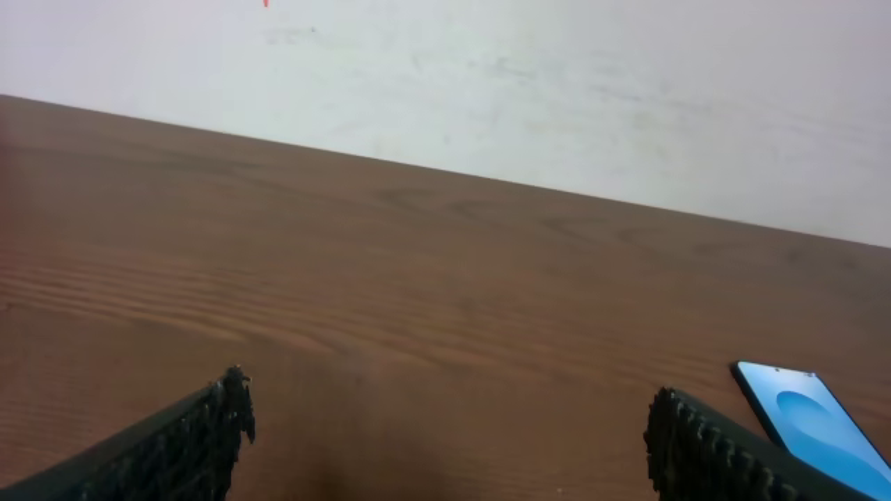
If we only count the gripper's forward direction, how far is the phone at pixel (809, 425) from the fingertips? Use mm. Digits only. 168
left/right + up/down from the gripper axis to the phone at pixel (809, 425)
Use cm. right: 26.4 / down: 18.7
